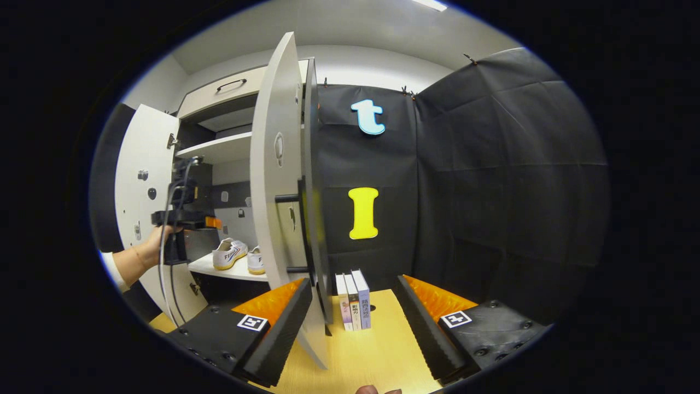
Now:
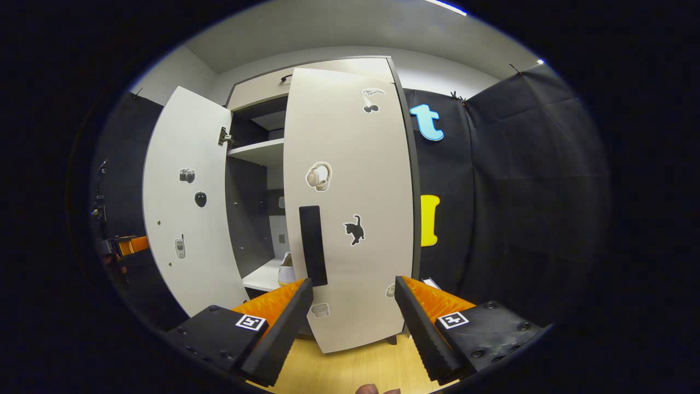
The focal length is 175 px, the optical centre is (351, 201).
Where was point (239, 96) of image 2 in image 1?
[188, 104]
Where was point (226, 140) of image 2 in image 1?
[173, 144]
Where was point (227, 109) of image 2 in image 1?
[176, 117]
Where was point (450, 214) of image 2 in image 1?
[391, 207]
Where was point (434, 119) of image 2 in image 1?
[376, 114]
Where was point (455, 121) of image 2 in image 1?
[401, 115]
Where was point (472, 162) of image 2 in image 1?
[416, 155]
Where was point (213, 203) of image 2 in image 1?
[161, 196]
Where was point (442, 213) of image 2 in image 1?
[381, 205]
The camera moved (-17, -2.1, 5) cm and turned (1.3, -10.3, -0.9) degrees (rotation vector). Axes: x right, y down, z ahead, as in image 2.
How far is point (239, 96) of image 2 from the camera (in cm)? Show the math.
Match in image 1: (188, 104)
Lens distortion: too large to triangulate
Depth by eye ≈ 36.1 cm
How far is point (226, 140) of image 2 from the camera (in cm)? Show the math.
Match in image 1: (173, 144)
Lens distortion: too large to triangulate
Depth by eye ≈ 37.3 cm
